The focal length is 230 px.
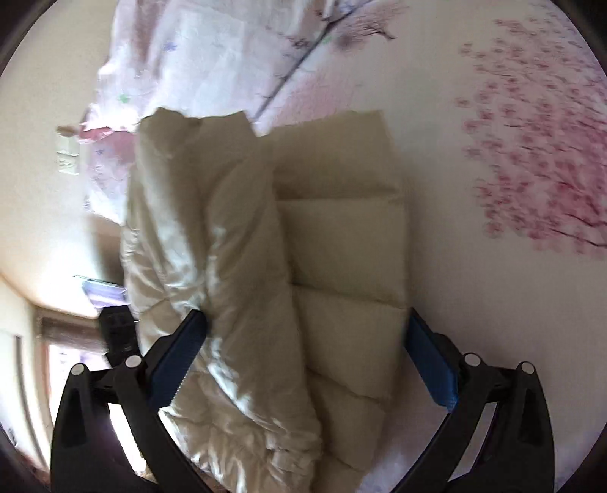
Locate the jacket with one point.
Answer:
(342, 235)

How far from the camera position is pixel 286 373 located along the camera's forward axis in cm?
10.0

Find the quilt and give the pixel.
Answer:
(213, 49)

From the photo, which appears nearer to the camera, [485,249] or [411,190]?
[485,249]

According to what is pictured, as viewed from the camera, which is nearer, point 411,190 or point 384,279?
point 384,279

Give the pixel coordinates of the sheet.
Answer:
(512,159)

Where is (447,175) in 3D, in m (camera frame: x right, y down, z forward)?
(0.081, -0.041, 0.108)

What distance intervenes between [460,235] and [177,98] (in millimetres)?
397

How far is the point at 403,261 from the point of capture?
97 mm

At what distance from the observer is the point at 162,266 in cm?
11.0

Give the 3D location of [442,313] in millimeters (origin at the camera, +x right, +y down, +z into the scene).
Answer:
(71, 32, 99)

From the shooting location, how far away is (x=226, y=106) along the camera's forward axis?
298 millimetres

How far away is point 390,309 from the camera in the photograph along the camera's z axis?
96 mm

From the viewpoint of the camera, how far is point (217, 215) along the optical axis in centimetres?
9.4

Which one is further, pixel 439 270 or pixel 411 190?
pixel 411 190

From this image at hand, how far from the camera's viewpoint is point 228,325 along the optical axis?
9.6 centimetres

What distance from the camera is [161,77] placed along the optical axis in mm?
225

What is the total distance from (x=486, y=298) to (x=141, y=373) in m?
0.147

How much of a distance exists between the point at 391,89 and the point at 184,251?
7.36 inches

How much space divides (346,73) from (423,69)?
0.096 m
